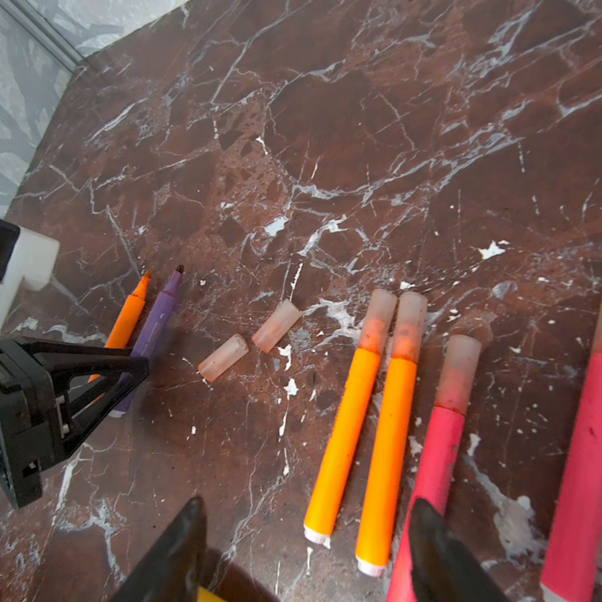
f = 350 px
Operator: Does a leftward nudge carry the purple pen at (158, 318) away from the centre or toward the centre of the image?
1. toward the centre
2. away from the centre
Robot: 2.
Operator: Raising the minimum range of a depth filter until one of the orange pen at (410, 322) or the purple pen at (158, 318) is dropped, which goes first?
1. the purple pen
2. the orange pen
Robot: 2.
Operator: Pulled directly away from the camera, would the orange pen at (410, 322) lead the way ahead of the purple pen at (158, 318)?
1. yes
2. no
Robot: 2.
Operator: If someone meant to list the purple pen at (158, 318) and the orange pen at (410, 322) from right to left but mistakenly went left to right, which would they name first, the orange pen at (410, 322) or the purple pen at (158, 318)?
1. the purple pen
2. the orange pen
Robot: 1.
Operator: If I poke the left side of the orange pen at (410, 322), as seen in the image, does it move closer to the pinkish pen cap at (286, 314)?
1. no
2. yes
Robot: 1.
